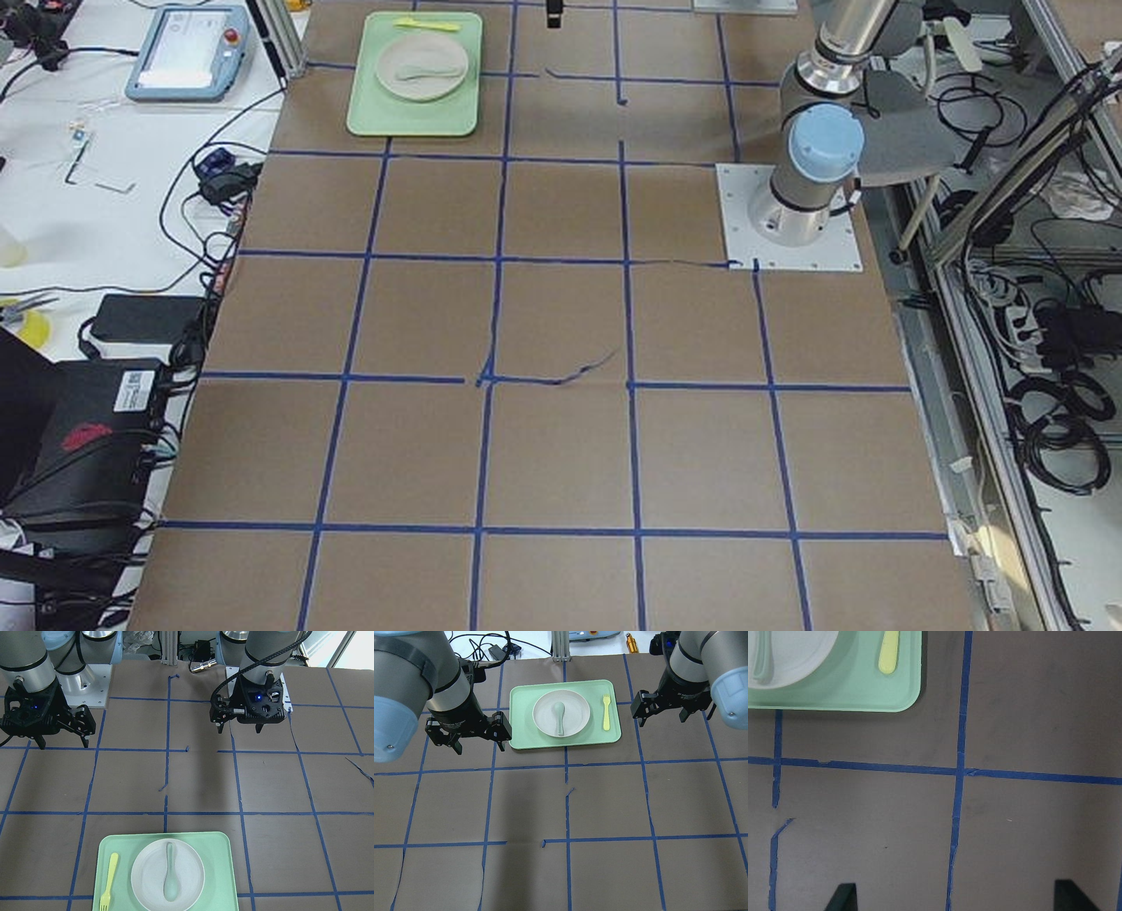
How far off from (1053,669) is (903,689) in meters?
0.20

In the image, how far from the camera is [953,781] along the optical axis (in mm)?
436

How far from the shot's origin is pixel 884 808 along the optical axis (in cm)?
43.6

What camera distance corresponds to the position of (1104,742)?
0.44 meters

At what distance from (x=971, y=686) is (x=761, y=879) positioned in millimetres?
386

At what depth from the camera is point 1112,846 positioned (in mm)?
446

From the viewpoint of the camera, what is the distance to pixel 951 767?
435 millimetres

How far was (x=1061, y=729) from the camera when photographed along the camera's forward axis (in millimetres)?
436

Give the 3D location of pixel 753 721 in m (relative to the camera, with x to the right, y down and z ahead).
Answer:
(-0.242, -0.065, 0.426)

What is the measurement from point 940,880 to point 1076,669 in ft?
1.11

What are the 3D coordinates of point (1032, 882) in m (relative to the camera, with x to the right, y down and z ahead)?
(0.134, 0.153, 0.446)

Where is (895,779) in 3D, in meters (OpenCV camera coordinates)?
(-0.053, 0.011, 0.434)

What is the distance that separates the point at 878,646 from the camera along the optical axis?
0.42 m

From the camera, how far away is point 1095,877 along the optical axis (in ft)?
1.47

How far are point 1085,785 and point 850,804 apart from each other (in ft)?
1.04

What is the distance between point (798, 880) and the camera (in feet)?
1.44

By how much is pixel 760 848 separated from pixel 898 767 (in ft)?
0.72

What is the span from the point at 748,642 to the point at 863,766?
21.9cm
